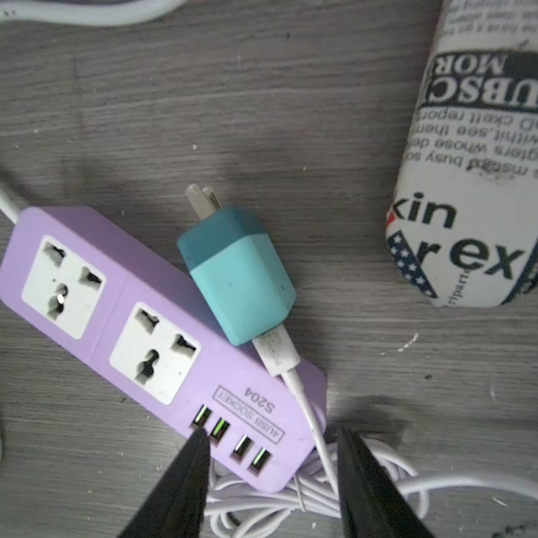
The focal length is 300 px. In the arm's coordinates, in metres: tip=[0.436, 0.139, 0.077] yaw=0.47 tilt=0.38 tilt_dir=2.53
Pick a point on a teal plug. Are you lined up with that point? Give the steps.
Teal plug: at (227, 249)
Spot straight below the gripper: (293, 396)
Error right in the picture ≈ -0.023 m
Error up in the picture ≈ 0.056 m
Picture right, in the arm's axes = (cos(yaw), sin(yaw)) = (cos(0.47), sin(0.47)) = (0.892, 0.453)
Picture up, in the arm's axes = (-sin(yaw), cos(yaw)) = (-0.453, 0.892)
Move = error right * picture right + error up * picture up = -0.023 * (0.892, 0.453) + 0.056 * (-0.453, 0.892) = (-0.046, 0.040) m
New position = tip + move = (0.436, 0.139) + (-0.046, 0.040) = (0.390, 0.179) m
Length of the move = sqrt((-0.046)^2 + 0.040^2) = 0.061 m
Lined up (within 0.02 m)? 0.061 >= 0.02, so no
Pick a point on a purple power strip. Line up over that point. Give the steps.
Purple power strip: at (227, 382)
Spot straight below the gripper: (293, 396)
Error right in the picture ≈ -0.027 m
Error up in the picture ≈ 0.004 m
Picture right, in the arm's axes = (cos(yaw), sin(yaw)) = (cos(0.47), sin(0.47)) = (0.892, 0.453)
Picture up, in the arm's axes = (-sin(yaw), cos(yaw)) = (-0.453, 0.892)
Move = error right * picture right + error up * picture up = -0.027 * (0.892, 0.453) + 0.004 * (-0.453, 0.892) = (-0.026, -0.009) m
New position = tip + move = (0.436, 0.139) + (-0.026, -0.009) = (0.410, 0.130) m
Length of the move = sqrt((-0.026)^2 + (-0.009)^2) = 0.028 m
Lined up to begin with (within 0.02 m)? 0.028 >= 0.02, so no
